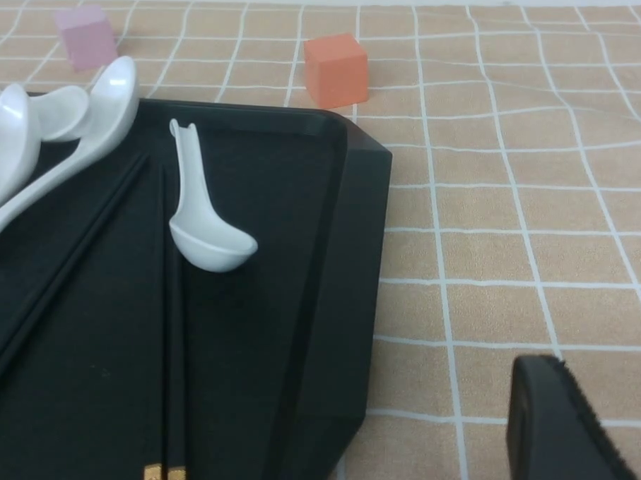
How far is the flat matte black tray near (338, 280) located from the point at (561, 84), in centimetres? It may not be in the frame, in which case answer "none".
31.8 centimetres
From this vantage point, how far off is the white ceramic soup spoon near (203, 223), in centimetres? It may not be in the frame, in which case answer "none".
34.4 centimetres
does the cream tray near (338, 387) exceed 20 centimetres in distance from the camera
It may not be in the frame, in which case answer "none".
none
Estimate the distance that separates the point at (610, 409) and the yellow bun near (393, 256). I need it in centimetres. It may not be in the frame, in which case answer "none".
none
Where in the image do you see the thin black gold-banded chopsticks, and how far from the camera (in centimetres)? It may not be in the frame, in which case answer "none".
(178, 325), 30.8 centimetres
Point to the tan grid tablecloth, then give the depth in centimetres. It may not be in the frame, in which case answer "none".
(557, 231), 35.7 centimetres
